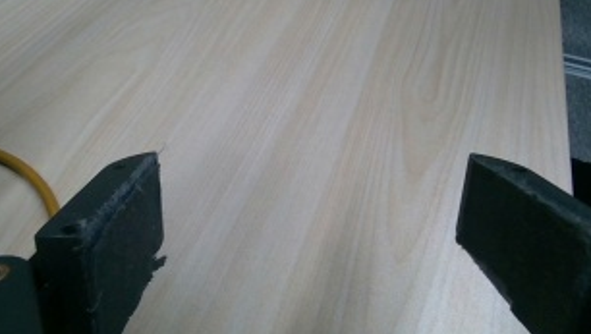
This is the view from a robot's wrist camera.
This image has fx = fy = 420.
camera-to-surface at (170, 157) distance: 19.9 cm
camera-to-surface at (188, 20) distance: 26.4 cm
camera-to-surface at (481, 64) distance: 25.0 cm
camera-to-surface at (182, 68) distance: 23.6 cm
